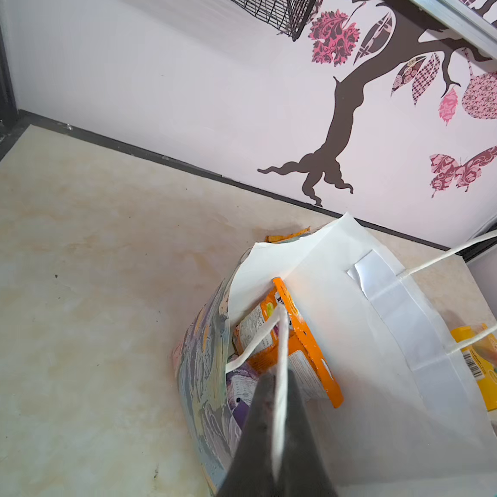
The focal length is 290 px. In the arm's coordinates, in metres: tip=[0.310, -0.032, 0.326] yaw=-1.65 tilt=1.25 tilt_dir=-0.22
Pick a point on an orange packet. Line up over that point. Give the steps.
Orange packet: pixel (308, 363)
Spot straight below the gripper: (152, 480)
Error right in the picture ≈ 0.124 m
Error up in the picture ≈ 0.085 m
Picture right, in the arm's axes = (cos(yaw), sin(yaw)) = (cos(-1.65), sin(-1.65)) = (-0.079, -0.997)
Picture up, in the arm's axes = (-sin(yaw), cos(yaw)) = (0.997, -0.079)
Move = error right × picture right + error up × picture up = 0.124 × (-0.079, -0.997) + 0.085 × (0.997, -0.079) = (0.075, -0.130) m
Goal = tip + move = (0.310, -0.032) + (0.075, -0.130) = (0.385, -0.162) m
Distance to move = √(0.075² + (-0.130)²) = 0.150 m
Already lined up (within 0.02 m)? 0.150 ≥ 0.02, so no
